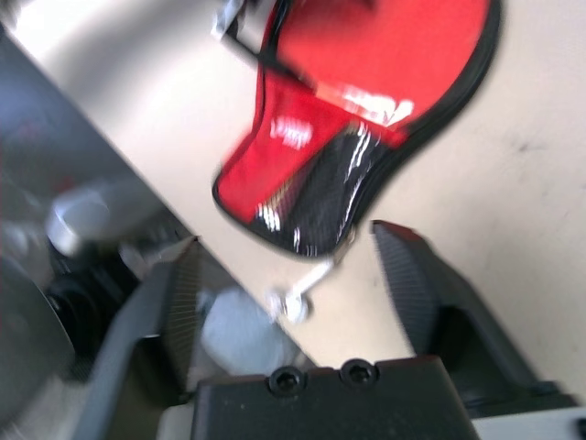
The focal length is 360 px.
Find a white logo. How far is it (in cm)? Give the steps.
Location: (296, 132)
Edges: (286, 145), (294, 119)
Span in pixels = sqrt((294 - 286)**2 + (145 - 119)**2) = 27 px
Actual span ~ 2.5 cm
Depth = focal length * actual span / span in pixels = 360 * 2.5 / 27 = 33.3 cm
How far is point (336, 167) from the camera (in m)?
0.31
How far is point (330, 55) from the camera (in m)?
0.31
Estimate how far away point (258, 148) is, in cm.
32.9
